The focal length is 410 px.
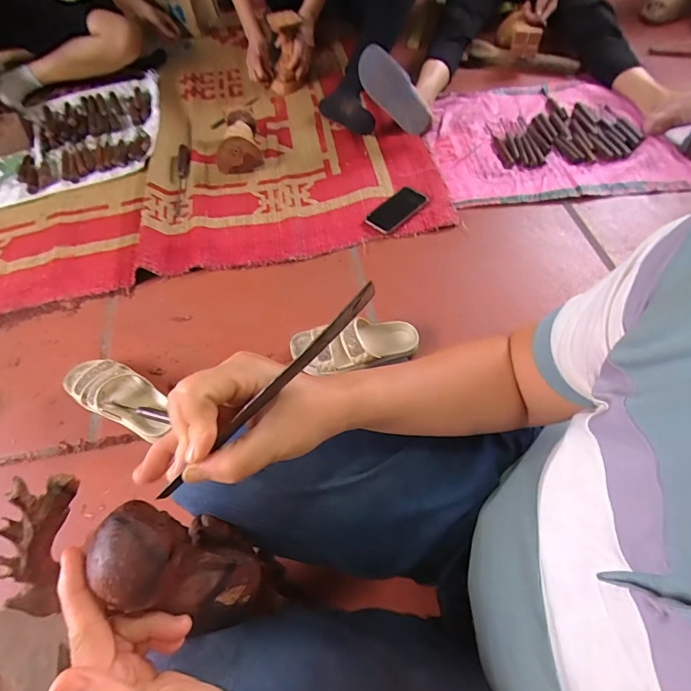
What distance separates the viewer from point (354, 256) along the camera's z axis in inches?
34.89

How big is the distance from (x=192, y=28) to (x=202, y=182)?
2.251 ft

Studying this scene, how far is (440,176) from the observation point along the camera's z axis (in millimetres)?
1020

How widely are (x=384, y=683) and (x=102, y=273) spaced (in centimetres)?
88.8

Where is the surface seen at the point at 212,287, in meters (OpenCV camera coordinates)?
(-0.270, -0.118, 0.843)

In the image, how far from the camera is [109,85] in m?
1.230

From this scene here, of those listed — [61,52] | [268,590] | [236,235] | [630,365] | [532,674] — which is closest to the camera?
[630,365]

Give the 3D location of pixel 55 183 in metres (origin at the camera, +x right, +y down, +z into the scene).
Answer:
(-0.699, -0.390, 1.001)

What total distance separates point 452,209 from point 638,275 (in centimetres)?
76.5

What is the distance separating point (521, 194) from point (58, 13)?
137.9 centimetres

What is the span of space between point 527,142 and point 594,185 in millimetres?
193

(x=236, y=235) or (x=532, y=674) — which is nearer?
(x=532, y=674)

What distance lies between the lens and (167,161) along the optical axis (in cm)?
103.9

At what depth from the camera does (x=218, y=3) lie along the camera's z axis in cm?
137.2

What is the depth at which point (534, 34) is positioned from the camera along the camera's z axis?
1150 mm

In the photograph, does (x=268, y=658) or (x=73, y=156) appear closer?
(x=268, y=658)

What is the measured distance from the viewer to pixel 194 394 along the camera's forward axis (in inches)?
8.68

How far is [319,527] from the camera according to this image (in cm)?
33.8

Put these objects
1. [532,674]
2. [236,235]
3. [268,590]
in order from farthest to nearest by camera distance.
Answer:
[236,235] > [268,590] > [532,674]

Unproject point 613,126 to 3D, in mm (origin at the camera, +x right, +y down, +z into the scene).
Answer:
(689, -564, 1067)

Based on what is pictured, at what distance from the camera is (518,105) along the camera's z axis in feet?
3.748

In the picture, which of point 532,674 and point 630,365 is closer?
point 630,365

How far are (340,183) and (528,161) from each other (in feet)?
1.512
